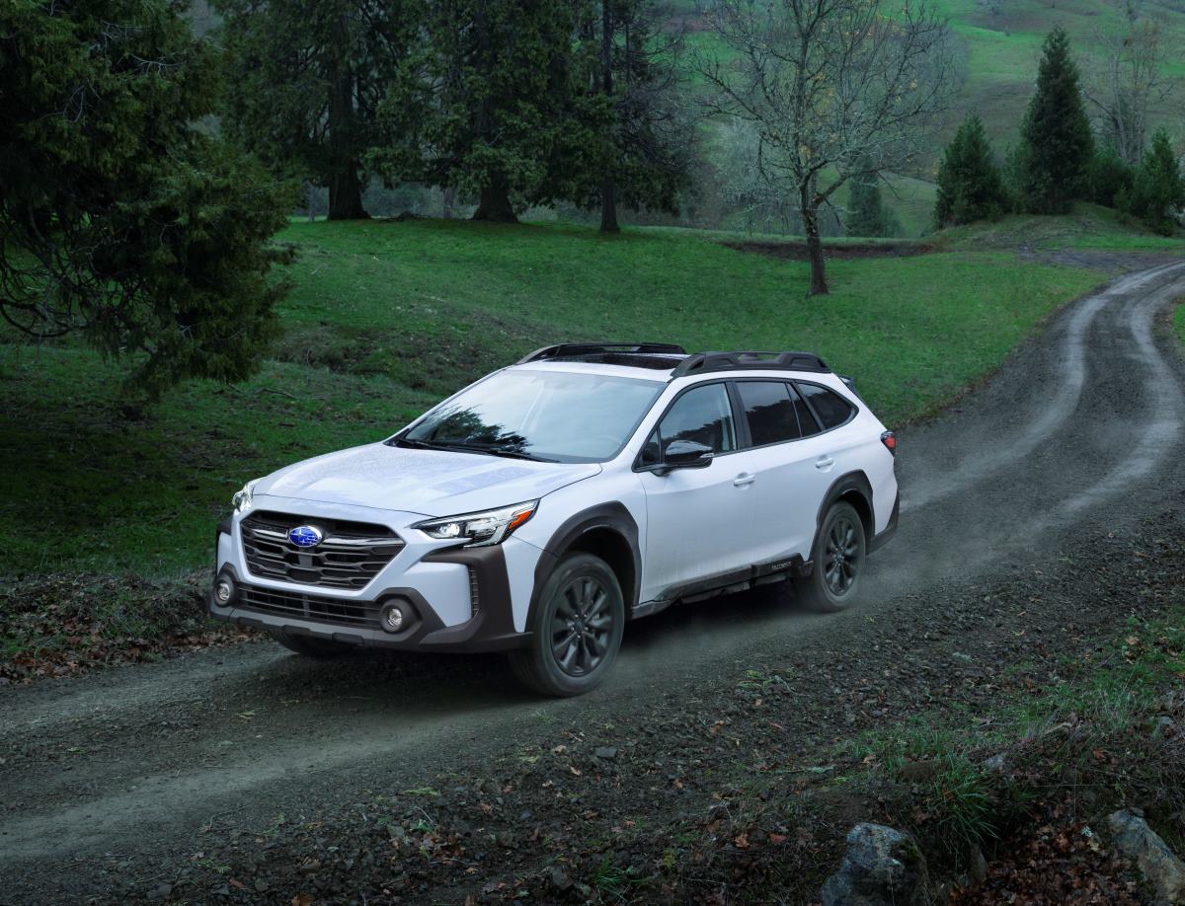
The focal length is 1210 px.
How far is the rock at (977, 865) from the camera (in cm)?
519.1
